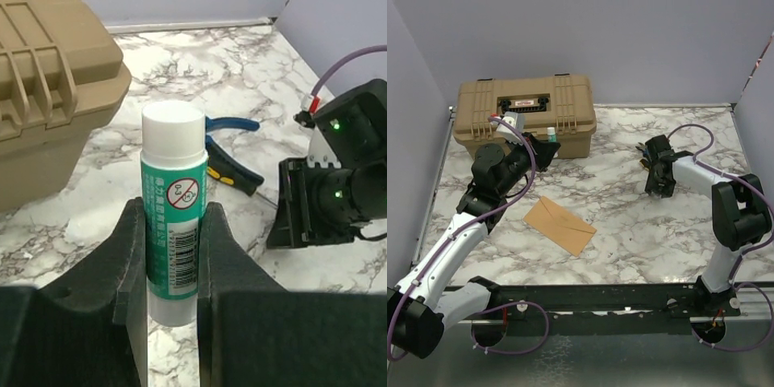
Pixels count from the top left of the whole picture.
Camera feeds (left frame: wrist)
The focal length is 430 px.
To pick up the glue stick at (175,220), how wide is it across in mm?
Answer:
17 millimeters
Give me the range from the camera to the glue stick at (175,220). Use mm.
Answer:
123 millimeters
